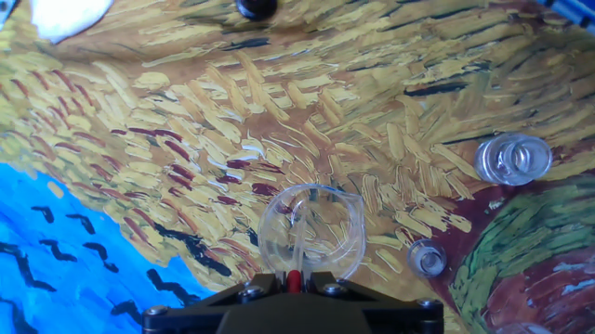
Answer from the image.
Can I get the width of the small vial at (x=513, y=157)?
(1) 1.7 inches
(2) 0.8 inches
1

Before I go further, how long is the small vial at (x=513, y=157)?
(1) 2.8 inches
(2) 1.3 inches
1

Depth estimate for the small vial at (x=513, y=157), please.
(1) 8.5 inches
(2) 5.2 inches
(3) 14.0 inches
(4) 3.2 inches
3

